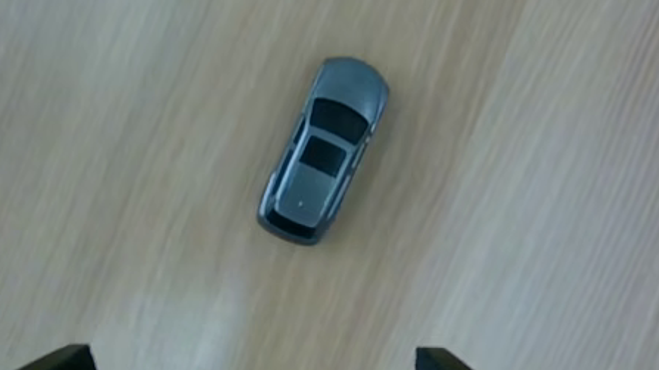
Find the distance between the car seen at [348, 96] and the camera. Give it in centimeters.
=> approx. 20.2cm
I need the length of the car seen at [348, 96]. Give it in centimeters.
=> approx. 6.9cm
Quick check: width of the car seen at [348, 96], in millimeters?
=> approx. 25mm
